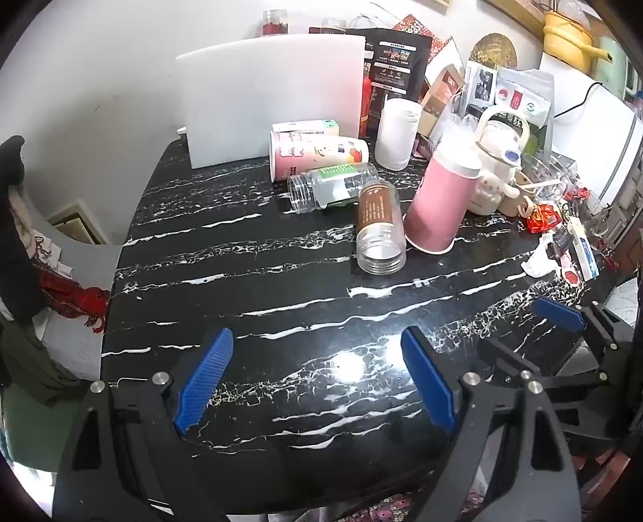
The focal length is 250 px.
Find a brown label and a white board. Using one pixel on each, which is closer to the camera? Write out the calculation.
Brown label: at (376, 209), depth ≈ 28.7 cm
White board: at (242, 87), depth ≈ 36.0 cm
Comparison: 28.7 < 36.0
Answer: brown label
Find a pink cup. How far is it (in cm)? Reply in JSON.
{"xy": [434, 216], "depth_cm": 28.6}
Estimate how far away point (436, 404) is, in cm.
7.2
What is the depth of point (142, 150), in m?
0.548
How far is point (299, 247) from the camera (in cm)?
32.4
